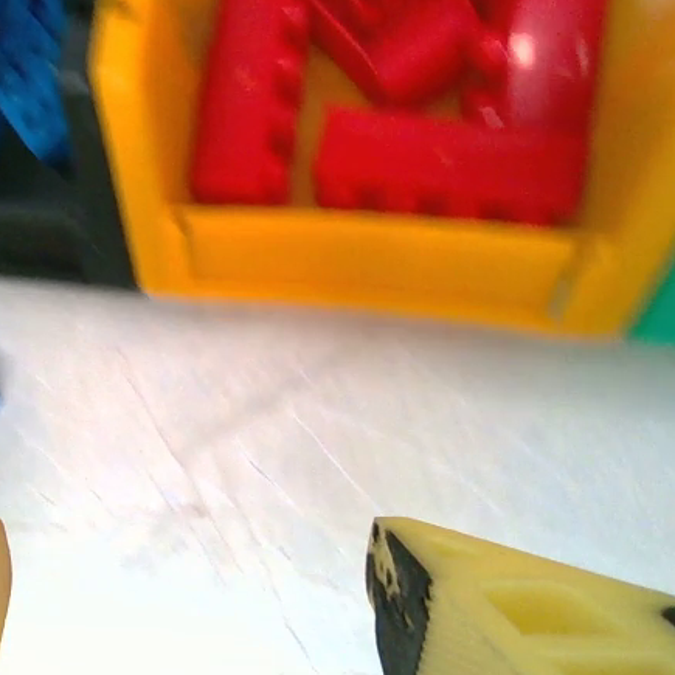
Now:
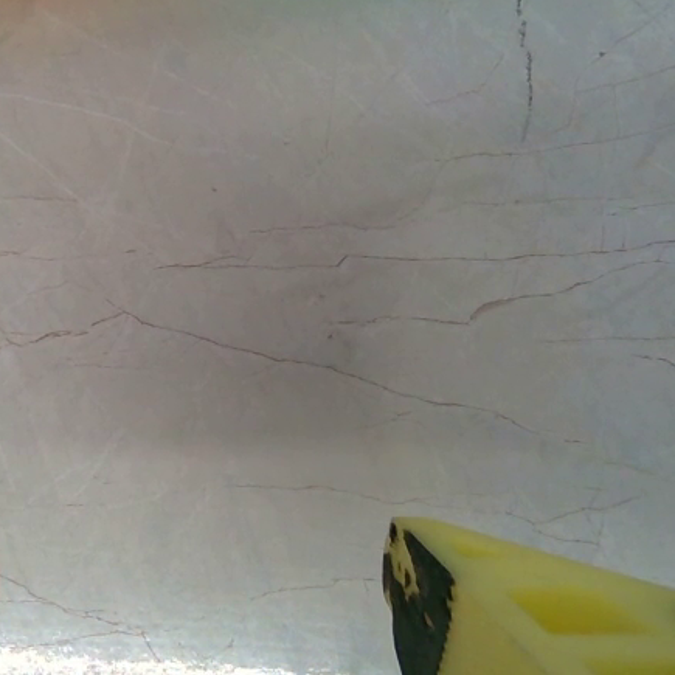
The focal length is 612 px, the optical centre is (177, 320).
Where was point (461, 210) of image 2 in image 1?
out of view
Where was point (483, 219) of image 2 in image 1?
out of view
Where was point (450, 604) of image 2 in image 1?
on the gripper
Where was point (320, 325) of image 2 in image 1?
out of view
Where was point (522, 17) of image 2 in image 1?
out of view
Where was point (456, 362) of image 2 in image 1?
out of view
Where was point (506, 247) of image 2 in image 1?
out of view
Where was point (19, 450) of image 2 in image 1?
out of view
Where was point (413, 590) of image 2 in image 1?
on the gripper
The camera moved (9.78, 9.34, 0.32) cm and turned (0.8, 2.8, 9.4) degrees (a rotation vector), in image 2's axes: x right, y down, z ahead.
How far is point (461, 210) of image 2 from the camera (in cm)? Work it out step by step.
Same point in image 1: out of view, so can't triangulate
Depth ≈ 15.4 cm
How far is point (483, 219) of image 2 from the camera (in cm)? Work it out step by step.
Same point in image 1: out of view, so can't triangulate
Depth ≈ 15.3 cm
